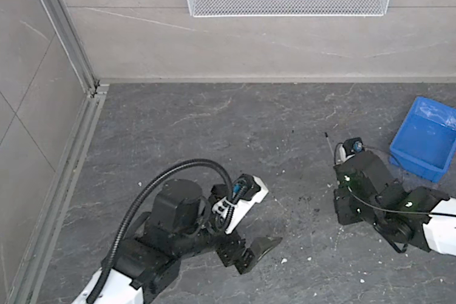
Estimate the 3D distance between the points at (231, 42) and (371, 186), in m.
0.670
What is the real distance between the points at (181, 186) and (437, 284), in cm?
56.9
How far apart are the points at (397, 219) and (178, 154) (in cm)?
61.6
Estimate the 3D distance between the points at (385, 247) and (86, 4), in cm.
90.0
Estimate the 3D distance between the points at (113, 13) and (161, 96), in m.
0.244
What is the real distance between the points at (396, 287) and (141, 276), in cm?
53.0
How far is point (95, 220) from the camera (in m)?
0.975
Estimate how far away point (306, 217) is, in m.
0.973
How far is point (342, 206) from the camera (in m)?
0.783
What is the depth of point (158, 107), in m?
1.178
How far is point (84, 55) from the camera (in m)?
1.193
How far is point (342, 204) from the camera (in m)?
0.783
